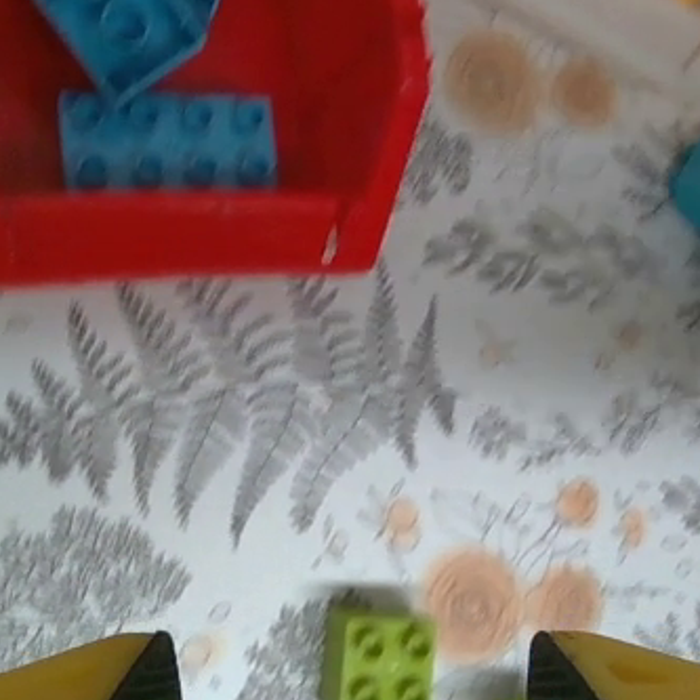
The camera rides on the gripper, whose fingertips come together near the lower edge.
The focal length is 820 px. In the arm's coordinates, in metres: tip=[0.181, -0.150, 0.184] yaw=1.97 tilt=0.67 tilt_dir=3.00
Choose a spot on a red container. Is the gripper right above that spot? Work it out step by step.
Red container: at (316, 32)
Going straight down, the gripper lands at: (140, 541)
Gap right in the picture ≈ 0.048 m
Gap up in the picture ≈ 0.158 m
Picture right, in the arm's axes = (cos(yaw), sin(yaw)) = (cos(1.97), sin(1.97)) = (-0.389, 0.921)
Picture up, in the arm's axes = (-sin(yaw), cos(yaw)) = (-0.921, -0.389)
Move = gap right · picture right + gap up · picture up = 0.048 · (-0.389, 0.921) + 0.158 · (-0.921, -0.389) = (-0.164, -0.017) m
New position = tip + move = (0.181, -0.150) + (-0.164, -0.017) = (0.017, -0.167) m
Distance to move = √((-0.164)² + (-0.017)²) = 0.165 m
Lined up (within 0.02 m)? 0.165 ≥ 0.02, so no
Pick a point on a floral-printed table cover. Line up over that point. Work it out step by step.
Floral-printed table cover: at (558, 421)
Going straight down, the gripper lands at: (140, 541)
Gap right in the picture ≈ 0.154 m
Gap up in the picture ≈ 0.038 m
Picture right, in the arm's axes = (cos(yaw), sin(yaw)) = (cos(1.97), sin(1.97)) = (-0.389, 0.921)
Picture up, in the arm's axes = (-sin(yaw), cos(yaw)) = (-0.921, -0.389)
Move = gap right · picture right + gap up · picture up = 0.154 · (-0.389, 0.921) + 0.038 · (-0.921, -0.389) = (-0.095, 0.127) m
New position = tip + move = (0.181, -0.150) + (-0.095, 0.127) = (0.086, -0.023) m
Distance to move = √((-0.095)² + 0.127²) = 0.159 m
Lined up to begin with (within 0.02 m)? 0.159 ≥ 0.02, so no
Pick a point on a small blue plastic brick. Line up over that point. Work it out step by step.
Small blue plastic brick: at (171, 139)
Going straight down, the gripper lands at: (140, 541)
Gap right in the picture ≈ 0.004 m
Gap up in the picture ≈ 0.120 m
Picture right, in the arm's axes = (cos(yaw), sin(yaw)) = (cos(1.97), sin(1.97)) = (-0.389, 0.921)
Picture up, in the arm's axes = (-sin(yaw), cos(yaw)) = (-0.921, -0.389)
Move = gap right · picture right + gap up · picture up = 0.004 · (-0.389, 0.921) + 0.120 · (-0.921, -0.389) = (-0.112, -0.043) m
New position = tip + move = (0.181, -0.150) + (-0.112, -0.043) = (0.069, -0.193) m
Distance to move = √((-0.112)² + (-0.043)²) = 0.120 m
Lined up to begin with (within 0.02 m)? 0.120 ≥ 0.02, so no
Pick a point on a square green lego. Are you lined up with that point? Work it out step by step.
Square green lego: at (377, 652)
Going straight down, the gripper lands at: (140, 541)
Gap right in the picture ≈ 0.071 m
Gap up in the picture ≈ -0.035 m
Picture right, in the arm's axes = (cos(yaw), sin(yaw)) = (cos(1.97), sin(1.97)) = (-0.389, 0.921)
Picture up, in the arm's axes = (-sin(yaw), cos(yaw)) = (-0.921, -0.389)
Move = gap right · picture right + gap up · picture up = 0.071 · (-0.389, 0.921) + (-0.035) · (-0.921, -0.389) = (0.005, 0.079) m
New position = tip + move = (0.181, -0.150) + (0.005, 0.079) = (0.186, -0.071) m
Distance to move = √(0.005² + 0.079²) = 0.079 m
Lined up (within 0.02 m)? 0.079 ≥ 0.02, so no
